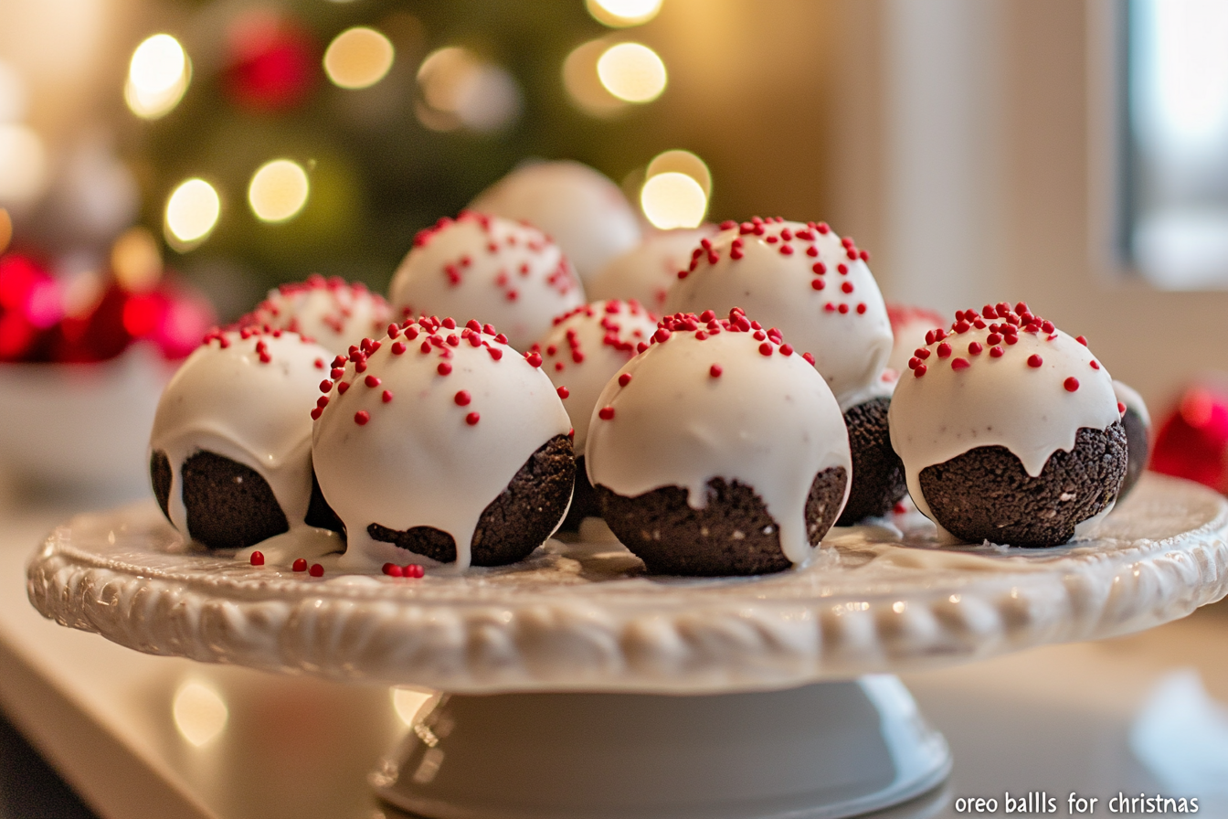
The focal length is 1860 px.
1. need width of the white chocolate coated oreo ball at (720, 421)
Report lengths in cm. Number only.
3.6
